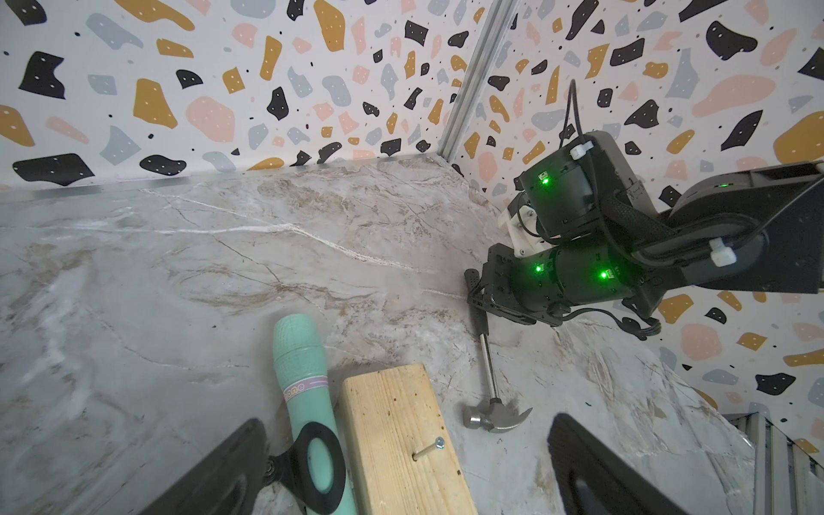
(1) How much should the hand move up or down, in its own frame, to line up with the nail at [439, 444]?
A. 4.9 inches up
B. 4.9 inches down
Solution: B
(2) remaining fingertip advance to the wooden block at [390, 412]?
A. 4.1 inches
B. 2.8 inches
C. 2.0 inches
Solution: A
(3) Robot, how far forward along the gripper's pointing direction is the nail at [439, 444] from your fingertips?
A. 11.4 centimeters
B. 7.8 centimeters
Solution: B
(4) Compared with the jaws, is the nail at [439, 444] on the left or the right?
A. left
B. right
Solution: B
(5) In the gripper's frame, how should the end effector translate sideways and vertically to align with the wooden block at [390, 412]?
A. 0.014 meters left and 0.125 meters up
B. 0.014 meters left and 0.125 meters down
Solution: B
